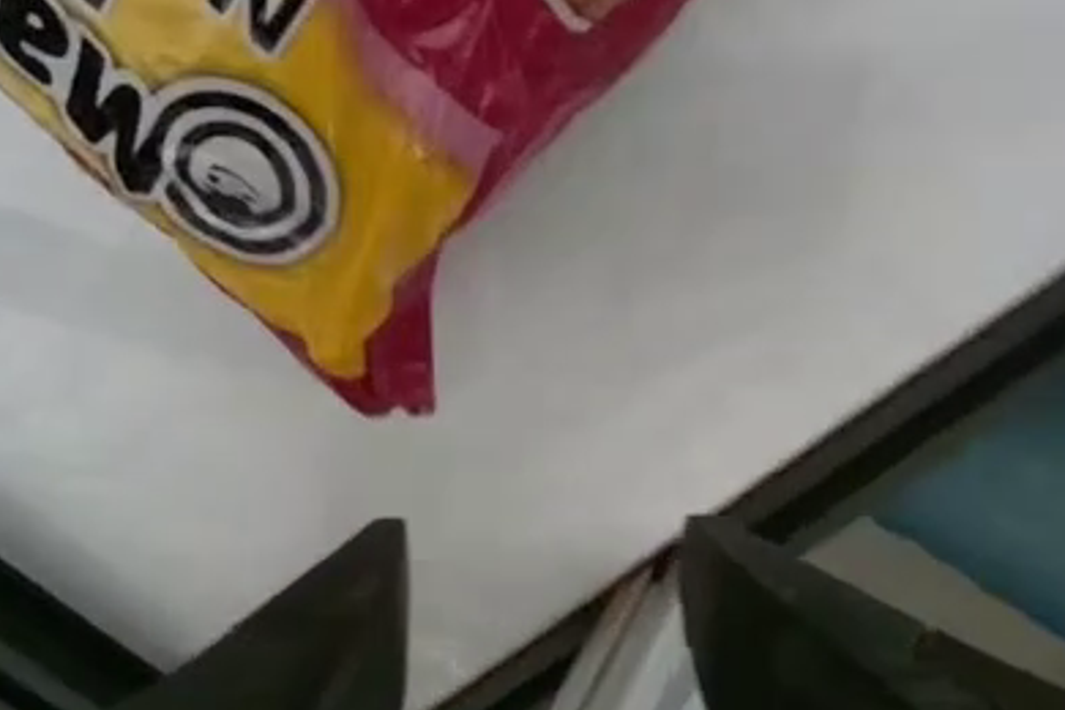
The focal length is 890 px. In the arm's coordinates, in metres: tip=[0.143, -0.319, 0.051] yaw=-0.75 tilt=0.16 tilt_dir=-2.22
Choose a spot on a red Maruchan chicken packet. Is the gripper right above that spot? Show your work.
Red Maruchan chicken packet: pixel (301, 66)
Going straight down, the gripper lands at: (516, 366)
Error right in the image ≈ -0.028 m
Error up in the image ≈ 0.056 m
Image right, in the arm's axes = (cos(yaw), sin(yaw)) = (cos(-0.75), sin(-0.75)) = (0.732, -0.682)
Image up, in the arm's axes = (-sin(yaw), cos(yaw)) = (0.682, 0.732)
Move = error right × image right + error up × image up = -0.028 × (0.732, -0.682) + 0.056 × (0.682, 0.732) = (0.018, 0.060) m
New position = tip + move = (0.143, -0.319) + (0.018, 0.060) = (0.161, -0.259) m
Distance to move = √(0.018² + 0.060²) = 0.063 m
Lined up (within 0.02 m)? 0.063 ≥ 0.02, so no
